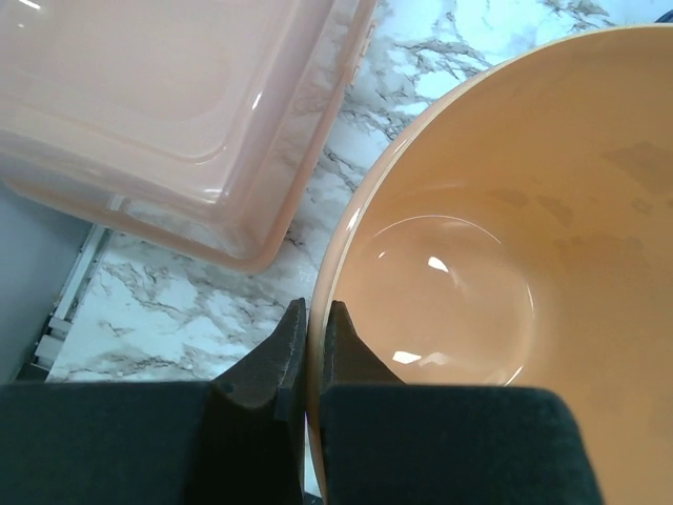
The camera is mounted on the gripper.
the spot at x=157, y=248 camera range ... 416 mm
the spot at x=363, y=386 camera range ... 34 mm
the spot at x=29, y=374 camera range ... 393 mm
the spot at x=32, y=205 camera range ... 349 mm
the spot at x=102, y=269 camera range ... 409 mm
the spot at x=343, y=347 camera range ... 98 mm
